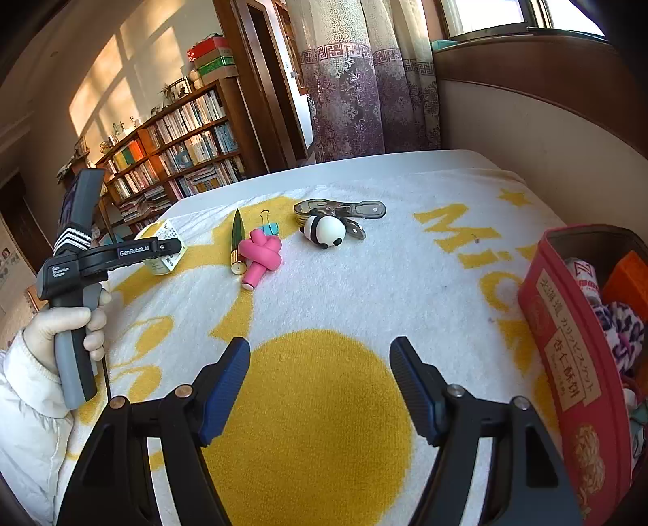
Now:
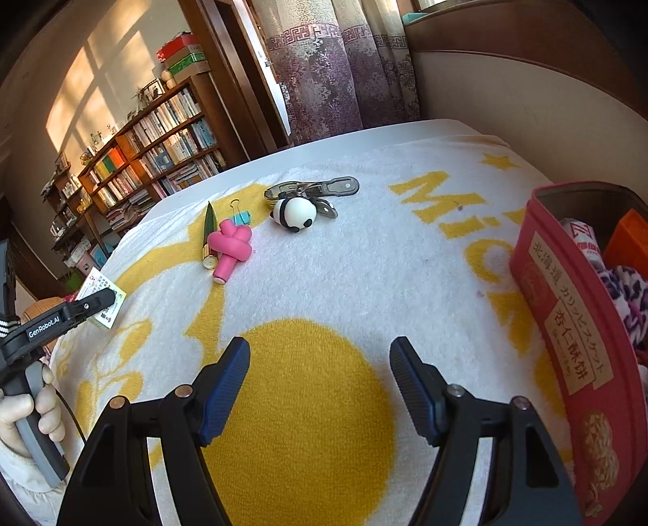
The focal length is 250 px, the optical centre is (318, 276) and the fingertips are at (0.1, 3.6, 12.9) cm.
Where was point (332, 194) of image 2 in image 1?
[360, 216]
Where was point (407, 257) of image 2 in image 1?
[428, 282]
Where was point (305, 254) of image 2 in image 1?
[334, 271]
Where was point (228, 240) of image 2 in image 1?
[259, 248]
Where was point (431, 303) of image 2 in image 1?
[449, 325]
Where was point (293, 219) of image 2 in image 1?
[323, 236]
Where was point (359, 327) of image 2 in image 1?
[384, 342]
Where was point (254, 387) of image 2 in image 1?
[282, 390]
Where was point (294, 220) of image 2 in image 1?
[324, 237]
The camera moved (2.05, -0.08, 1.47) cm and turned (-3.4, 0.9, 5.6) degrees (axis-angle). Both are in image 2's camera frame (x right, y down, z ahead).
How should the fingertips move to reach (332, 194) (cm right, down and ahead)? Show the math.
Match in image 1: (360, 216)
Lens distortion: small
Corrected for the turn = (360, 216) rotated by (3.4, -0.9, -5.6) degrees = (350, 197)
Disparity in x = 350 - 332 = 18 px
Pixels from centre = 350 - 318 = 32 px
Depth = (focal length · move right - pixels from centre · move ahead) / disparity = (250 · 2.05 - 32 · 1.47) / 18 = (512.5 - 47.04) / 18 = 465.46 / 18 = 25.9 cm
Right of the camera ≈ 1.5 cm
Down from the camera ≈ -8.8 cm
Offset = (right, down, depth) - fingertips = (1.5, -8.8, 25.9) - (0.1, 3.6, 12.9) = (1.4, -12.4, 13.0) cm
Would closing now pinch that exact spot? no
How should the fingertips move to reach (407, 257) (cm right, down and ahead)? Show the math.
Match in image 1: (428, 282)
Lens distortion: too large to triangulate
Depth by eye ≈ 17.4 cm
Right of the camera ≈ 6.5 cm
Down from the camera ≈ -1.4 cm
Offset = (right, down, depth) - fingertips = (6.5, -1.4, 17.4) - (0.1, 3.6, 12.9) = (6.4, -5.0, 4.5) cm
Would closing now pinch that exact spot? no
